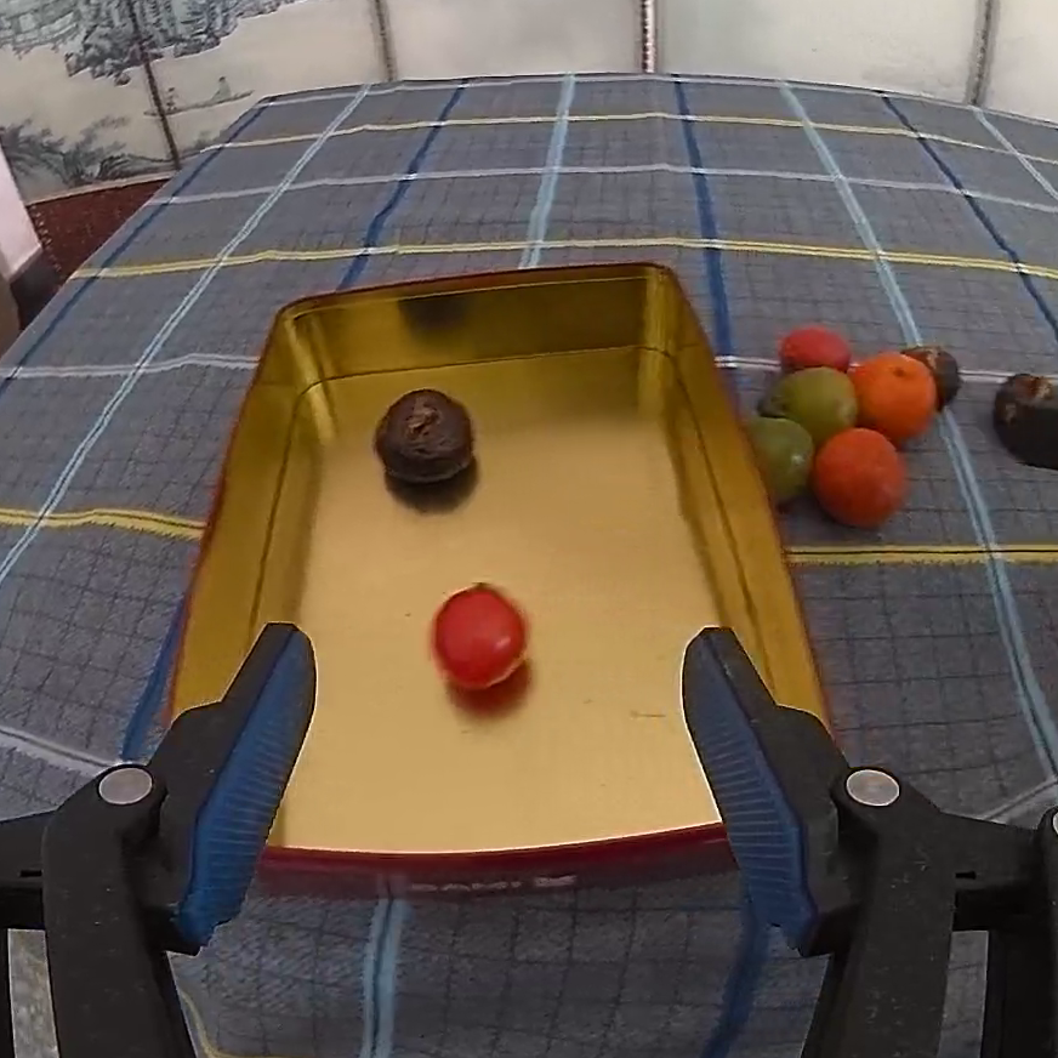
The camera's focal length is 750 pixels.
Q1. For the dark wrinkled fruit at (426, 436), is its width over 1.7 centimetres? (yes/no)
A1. Yes.

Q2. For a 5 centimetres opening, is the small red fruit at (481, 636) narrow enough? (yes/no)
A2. Yes.

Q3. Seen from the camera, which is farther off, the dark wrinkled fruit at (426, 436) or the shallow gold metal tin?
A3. The dark wrinkled fruit.

